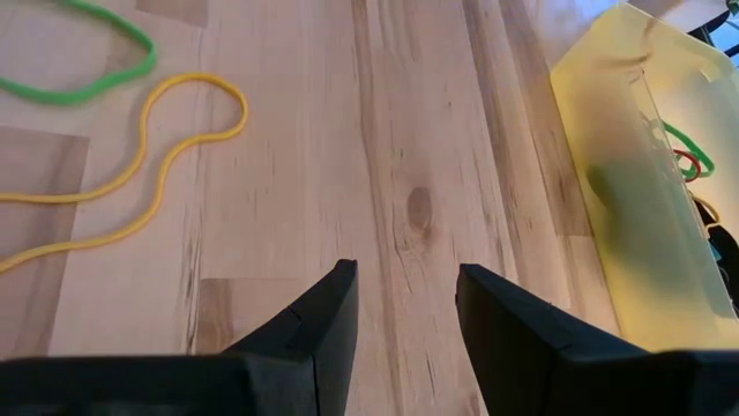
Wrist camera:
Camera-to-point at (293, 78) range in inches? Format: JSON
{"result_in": 7.9}

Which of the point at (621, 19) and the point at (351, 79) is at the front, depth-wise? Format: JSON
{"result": "point at (351, 79)"}

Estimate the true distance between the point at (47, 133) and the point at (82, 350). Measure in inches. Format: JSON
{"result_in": 3.3}

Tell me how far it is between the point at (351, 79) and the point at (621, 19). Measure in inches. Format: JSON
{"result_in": 8.7}

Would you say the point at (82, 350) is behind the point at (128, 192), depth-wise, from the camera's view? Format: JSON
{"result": false}

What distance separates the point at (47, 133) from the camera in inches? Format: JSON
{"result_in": 5.6}

